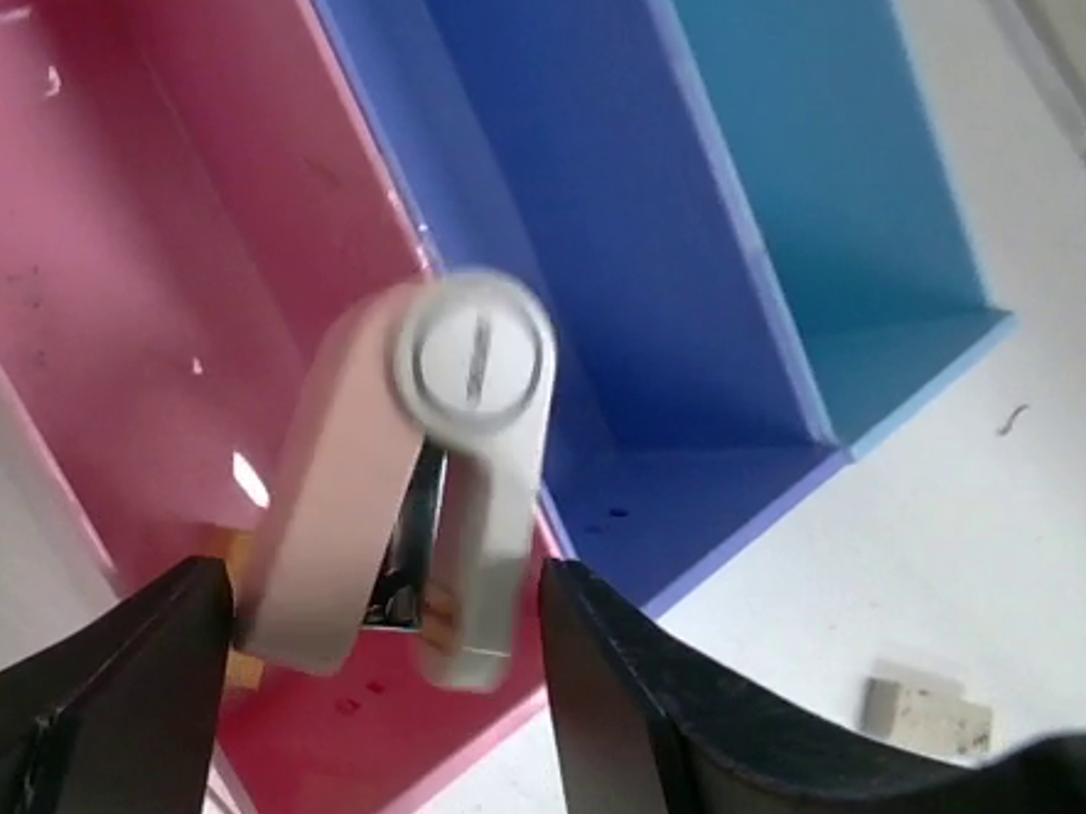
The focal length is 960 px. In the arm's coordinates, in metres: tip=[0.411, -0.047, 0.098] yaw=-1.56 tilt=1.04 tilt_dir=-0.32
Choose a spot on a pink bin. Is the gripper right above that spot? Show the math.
Pink bin: at (82, 84)
Spot straight below the gripper: (381, 578)
Error right in the picture: about -0.034 m
Error up in the picture: about 0.104 m
Picture right, in the arm's axes = (cos(yaw), sin(yaw)) = (cos(-1.56), sin(-1.56)) = (0.011, -1.000)
Picture up, in the arm's axes = (-sin(yaw), cos(yaw)) = (1.000, 0.011)
Move = error right * picture right + error up * picture up = -0.034 * (0.011, -1.000) + 0.104 * (1.000, 0.011) = (0.104, 0.035) m
Goal = tip + move = (0.411, -0.047) + (0.104, 0.035) = (0.515, -0.012) m
Length of the move = sqrt(0.104^2 + 0.035^2) = 0.110 m
Lined up (within 0.02 m)? 0.110 >= 0.02, so no
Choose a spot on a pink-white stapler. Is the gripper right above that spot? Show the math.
Pink-white stapler: at (404, 490)
Spot straight below the gripper: (381, 578)
Error right in the picture: about -0.006 m (measured in the arm's xy plane; from this camera angle, the point appears right of the landing spot)
Error up in the picture: about 0.013 m
Picture right, in the arm's axes = (cos(yaw), sin(yaw)) = (cos(-1.56), sin(-1.56)) = (0.011, -1.000)
Picture up, in the arm's axes = (-sin(yaw), cos(yaw)) = (1.000, 0.011)
Move = error right * picture right + error up * picture up = -0.006 * (0.011, -1.000) + 0.013 * (1.000, 0.011) = (0.013, 0.006) m
Goal = tip + move = (0.411, -0.047) + (0.013, 0.006) = (0.424, -0.041) m
Length of the move = sqrt(0.013^2 + 0.006^2) = 0.014 m
Lined up (within 0.02 m)? 0.014 < 0.02, so yes
